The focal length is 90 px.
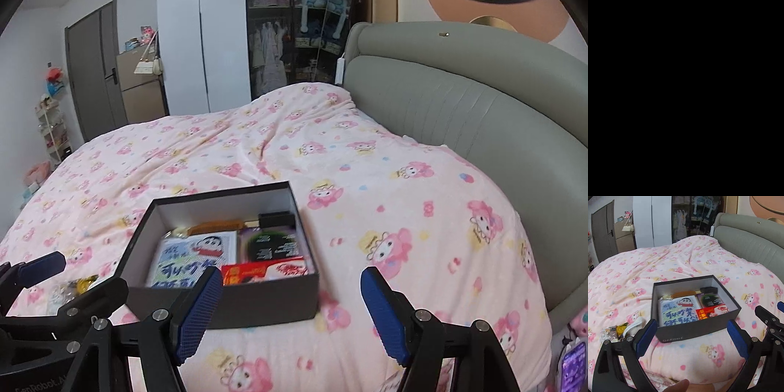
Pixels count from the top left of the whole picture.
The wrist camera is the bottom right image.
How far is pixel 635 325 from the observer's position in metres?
0.306

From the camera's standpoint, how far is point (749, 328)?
0.975 feet

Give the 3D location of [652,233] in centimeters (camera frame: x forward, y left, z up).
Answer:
(150.5, 69.5, 123.8)

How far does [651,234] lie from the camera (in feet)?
4.991

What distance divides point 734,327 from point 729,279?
1.545ft

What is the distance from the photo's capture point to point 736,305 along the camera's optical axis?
0.980 feet

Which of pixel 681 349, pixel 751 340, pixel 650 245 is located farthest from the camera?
pixel 650 245

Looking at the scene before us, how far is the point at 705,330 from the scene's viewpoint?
29.4 centimetres

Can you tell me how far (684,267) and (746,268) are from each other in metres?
0.443

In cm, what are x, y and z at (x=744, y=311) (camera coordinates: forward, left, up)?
(34.6, -25.8, -7.8)

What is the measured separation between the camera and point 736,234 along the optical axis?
0.761 metres

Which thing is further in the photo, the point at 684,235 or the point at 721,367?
the point at 684,235

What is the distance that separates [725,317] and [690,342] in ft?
0.497

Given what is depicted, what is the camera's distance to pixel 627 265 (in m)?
0.754

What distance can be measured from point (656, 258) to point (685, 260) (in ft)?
0.987

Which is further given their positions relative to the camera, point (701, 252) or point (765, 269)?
point (701, 252)

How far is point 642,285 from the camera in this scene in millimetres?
535
